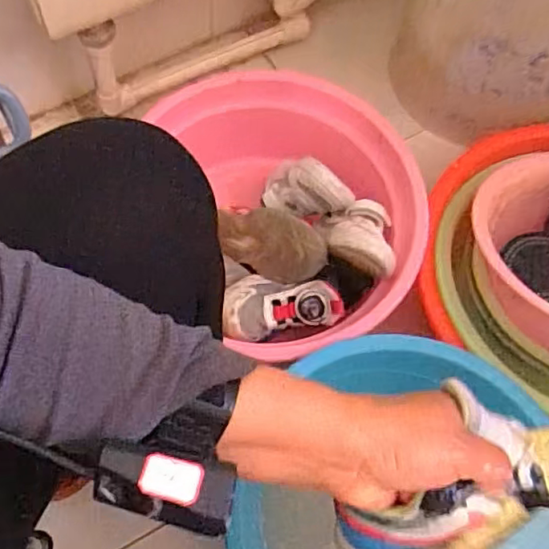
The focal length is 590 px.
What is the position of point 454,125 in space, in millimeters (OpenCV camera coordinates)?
(243, -203, 867)

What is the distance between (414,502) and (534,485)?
3.01 inches

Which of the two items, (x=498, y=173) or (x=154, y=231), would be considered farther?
(x=498, y=173)

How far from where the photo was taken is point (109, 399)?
0.289 meters

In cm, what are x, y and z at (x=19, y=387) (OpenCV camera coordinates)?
(-12.5, 5.5, 27.5)

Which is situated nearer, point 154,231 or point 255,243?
point 154,231

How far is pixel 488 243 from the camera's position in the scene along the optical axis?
677 millimetres

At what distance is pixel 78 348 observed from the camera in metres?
0.287

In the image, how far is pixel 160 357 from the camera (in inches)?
11.87

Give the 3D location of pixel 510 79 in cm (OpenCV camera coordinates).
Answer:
(28.0, -23.5, 77.0)

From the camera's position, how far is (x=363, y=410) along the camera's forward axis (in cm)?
32.8

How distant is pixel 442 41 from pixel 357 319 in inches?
14.95

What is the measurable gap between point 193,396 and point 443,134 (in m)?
0.704

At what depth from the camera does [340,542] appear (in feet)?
1.274

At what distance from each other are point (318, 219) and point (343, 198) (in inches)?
3.03

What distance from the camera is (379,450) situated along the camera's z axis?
1.052ft

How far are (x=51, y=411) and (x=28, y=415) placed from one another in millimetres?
11

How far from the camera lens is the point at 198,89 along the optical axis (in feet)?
2.572

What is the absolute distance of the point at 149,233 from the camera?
40.8cm

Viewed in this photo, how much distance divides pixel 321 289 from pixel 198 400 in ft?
1.293
